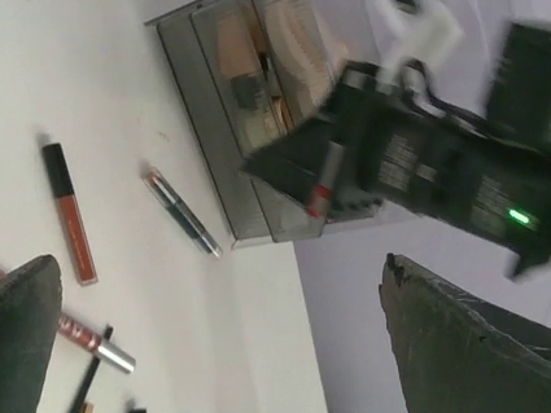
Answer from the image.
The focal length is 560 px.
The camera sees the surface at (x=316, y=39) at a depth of 50.8 centimeters.
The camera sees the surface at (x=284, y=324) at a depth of 69.3 centimeters.
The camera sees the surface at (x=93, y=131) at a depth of 43.5 centimeters.
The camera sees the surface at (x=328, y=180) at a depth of 34.8 centimeters.
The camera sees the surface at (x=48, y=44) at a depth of 40.6 centimeters.
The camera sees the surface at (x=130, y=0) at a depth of 51.4 centimeters.
